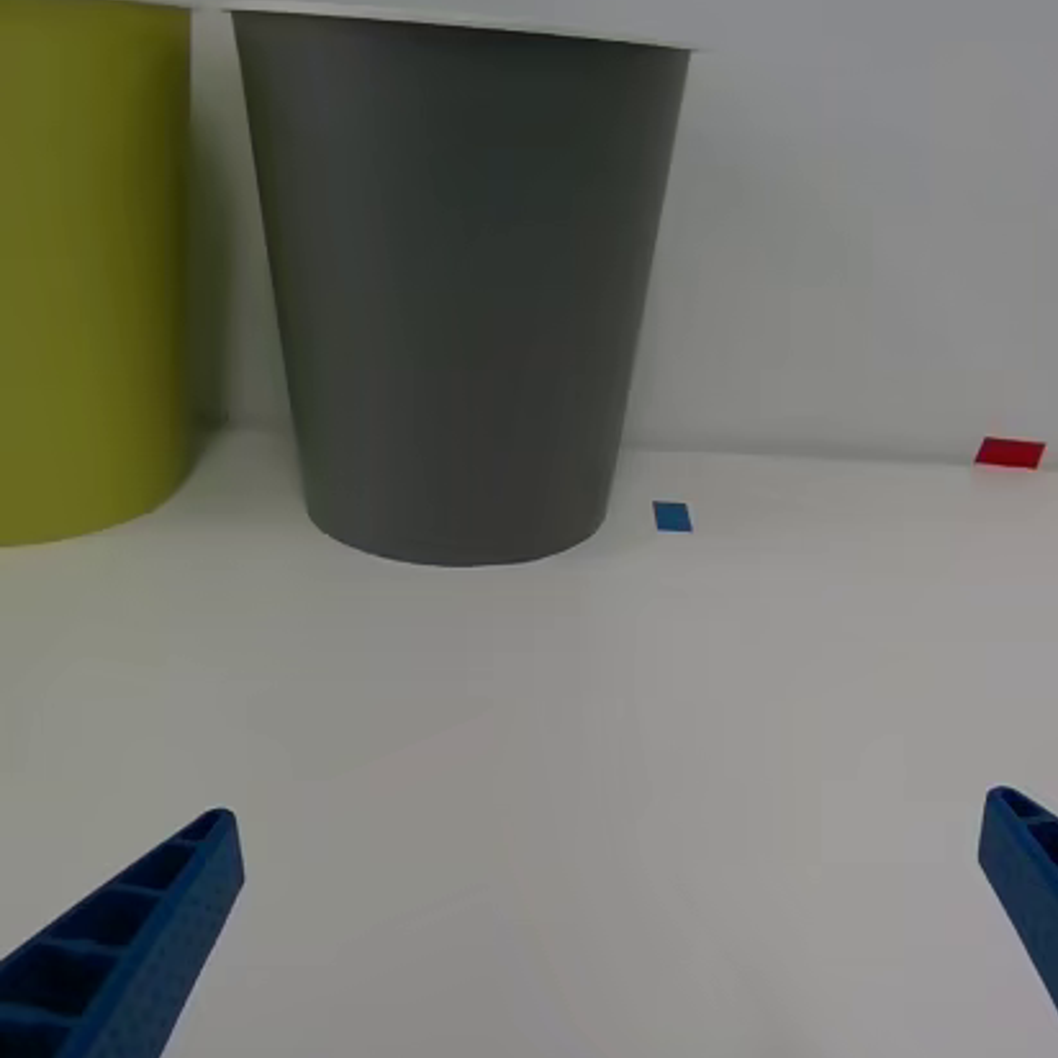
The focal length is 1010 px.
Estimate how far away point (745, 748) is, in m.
0.363
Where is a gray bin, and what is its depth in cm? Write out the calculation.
Location: (460, 273)
Opposite edges: (411, 558), (462, 26)
Size in the image = √((462 − 411)² + (558 − 26)²) = 534 px
Real size ≈ 22.5 cm
Depth = focal length × real size ÷ size in the image = 1010 × 22.5 ÷ 534 = 42.6 cm
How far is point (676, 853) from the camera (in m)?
0.311
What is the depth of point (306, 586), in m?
0.442
